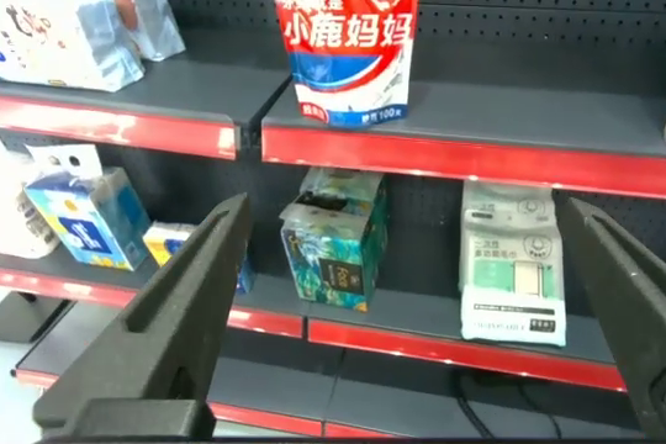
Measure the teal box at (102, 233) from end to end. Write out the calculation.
Real size ≈ 18.6 cm
Endpoints: (72, 175), (119, 267)
Size in the image = √((119 − 72)² + (267 − 175)²) = 103 px
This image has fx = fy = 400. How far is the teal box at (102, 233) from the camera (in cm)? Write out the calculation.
Distance from the camera = focal length × real size / size in the image = 400 × 18.6 / 103 = 72.2 cm
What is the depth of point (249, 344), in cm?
104.9
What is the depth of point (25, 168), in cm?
78.6
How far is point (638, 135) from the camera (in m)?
0.438
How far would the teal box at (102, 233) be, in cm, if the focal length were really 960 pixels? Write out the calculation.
Distance from the camera = focal length × real size / size in the image = 960 × 18.6 / 103 = 173.4 cm
